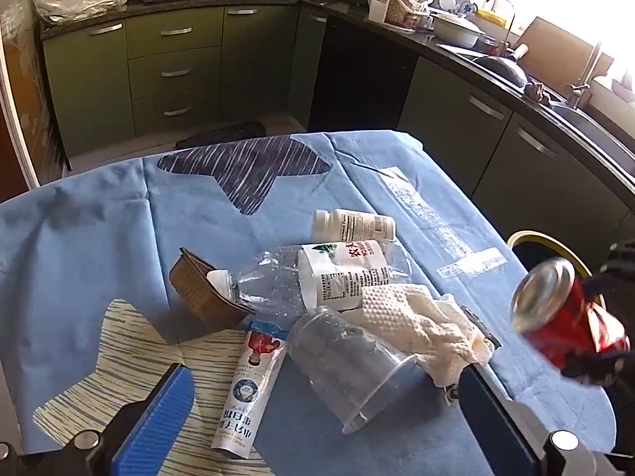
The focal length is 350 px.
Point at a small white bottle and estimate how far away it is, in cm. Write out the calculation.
Location: (354, 226)
Edges: (312, 226), (395, 224)
Apparent size = √((395 - 312)² + (226 - 224)²) = 83 px
True size ≈ 8.5 cm
Depth = focal length · true size / apparent size = 350 · 8.5 / 83 = 35.8 cm
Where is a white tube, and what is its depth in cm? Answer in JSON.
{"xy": [246, 394], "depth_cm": 24.4}
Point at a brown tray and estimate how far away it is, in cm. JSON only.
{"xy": [203, 289], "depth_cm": 25.6}
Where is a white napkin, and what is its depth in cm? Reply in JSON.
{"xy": [420, 329], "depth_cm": 27.1}
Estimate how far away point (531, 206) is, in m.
0.837
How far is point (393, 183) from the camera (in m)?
0.482
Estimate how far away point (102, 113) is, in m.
1.351
